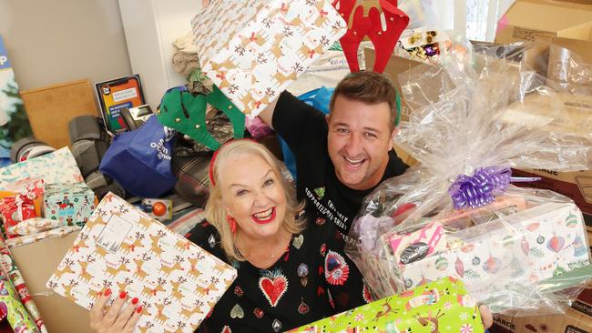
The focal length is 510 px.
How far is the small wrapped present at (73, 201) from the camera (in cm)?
201.8
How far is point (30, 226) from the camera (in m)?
1.808
